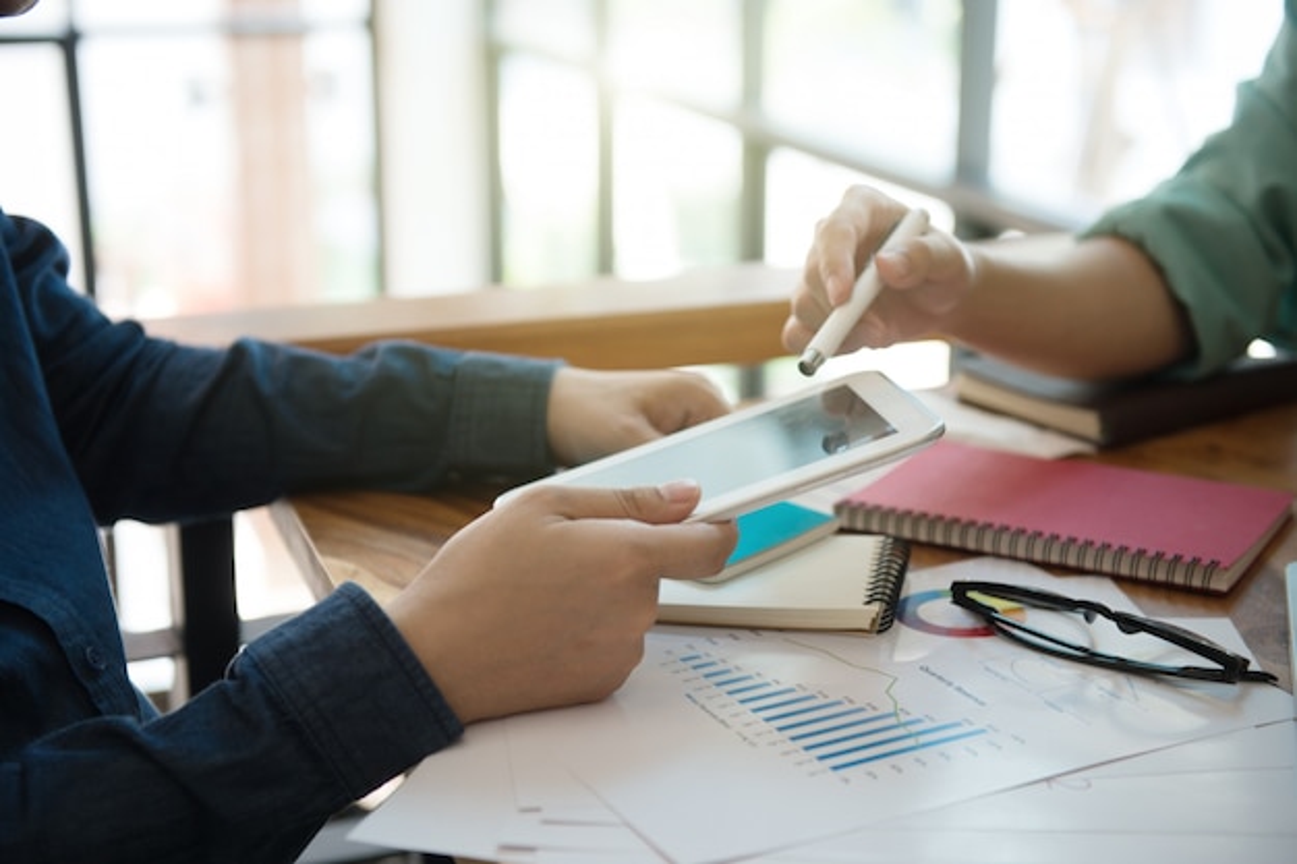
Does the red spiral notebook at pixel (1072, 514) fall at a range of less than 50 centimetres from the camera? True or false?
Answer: False
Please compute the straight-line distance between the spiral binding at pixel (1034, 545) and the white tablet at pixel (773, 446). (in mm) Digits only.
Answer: 131
